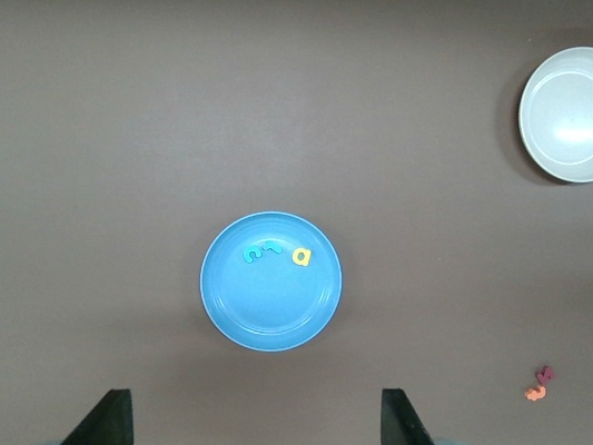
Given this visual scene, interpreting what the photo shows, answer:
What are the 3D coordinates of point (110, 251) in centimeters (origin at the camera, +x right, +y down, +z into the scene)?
(-26.2, 4.2, 59.8)

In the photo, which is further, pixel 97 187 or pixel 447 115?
pixel 447 115

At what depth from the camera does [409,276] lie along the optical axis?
649 millimetres

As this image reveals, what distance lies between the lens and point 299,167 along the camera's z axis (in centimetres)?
62.6

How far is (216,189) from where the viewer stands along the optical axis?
2.013ft

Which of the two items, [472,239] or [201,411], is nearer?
[201,411]

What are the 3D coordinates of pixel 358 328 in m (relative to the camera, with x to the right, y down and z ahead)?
(0.093, 0.159, 0.643)

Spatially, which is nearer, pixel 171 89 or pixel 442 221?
pixel 171 89

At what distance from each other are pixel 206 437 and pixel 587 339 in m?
0.614

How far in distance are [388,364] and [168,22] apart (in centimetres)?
58.8

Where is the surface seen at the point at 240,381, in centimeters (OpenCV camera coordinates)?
(-8.2, 23.3, 62.4)

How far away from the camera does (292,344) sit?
2.005 feet

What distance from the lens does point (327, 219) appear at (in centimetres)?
63.3

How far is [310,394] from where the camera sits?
0.637 metres

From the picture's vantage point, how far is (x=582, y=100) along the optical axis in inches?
26.34

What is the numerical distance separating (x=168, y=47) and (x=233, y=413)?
0.533 meters

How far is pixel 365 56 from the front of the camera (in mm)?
633

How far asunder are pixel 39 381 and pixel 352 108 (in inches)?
23.37

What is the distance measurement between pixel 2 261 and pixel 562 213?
0.828m

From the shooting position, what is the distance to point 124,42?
0.593 metres

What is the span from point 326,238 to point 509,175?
0.297 m
